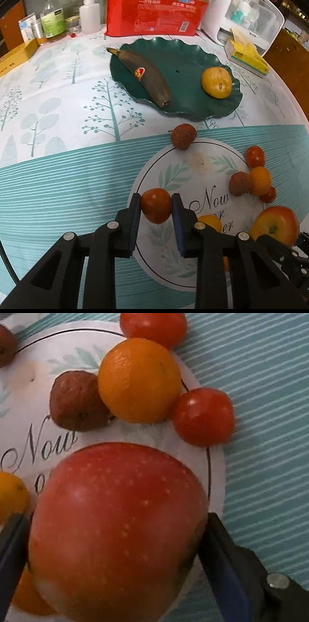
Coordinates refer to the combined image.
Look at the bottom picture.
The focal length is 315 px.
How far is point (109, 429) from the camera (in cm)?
16.8
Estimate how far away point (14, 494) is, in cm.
16.2
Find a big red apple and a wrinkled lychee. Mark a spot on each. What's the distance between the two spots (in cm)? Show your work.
Big red apple: at (116, 534), depth ≈ 8.6 cm
Wrinkled lychee: at (75, 401), depth ≈ 15.2 cm
Gap across the image ≈ 4.9 cm
Depth gap = 15.2 − 8.6 = 6.6 cm
Straight-line distance = √(gap across the image² + depth gap²) = √(4.9² + 6.6²) = 8.2 cm
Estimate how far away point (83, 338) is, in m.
0.194
